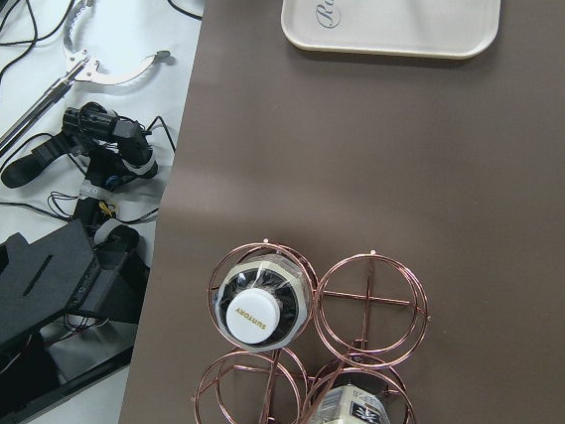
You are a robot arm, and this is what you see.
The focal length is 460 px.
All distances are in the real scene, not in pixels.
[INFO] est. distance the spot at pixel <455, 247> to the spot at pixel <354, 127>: 15.8 cm
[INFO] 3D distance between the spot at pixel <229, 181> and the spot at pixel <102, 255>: 17.7 cm
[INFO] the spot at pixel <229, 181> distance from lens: 49.9 cm
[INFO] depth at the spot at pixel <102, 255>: 53.3 cm
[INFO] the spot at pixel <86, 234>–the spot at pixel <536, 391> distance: 49.3 cm
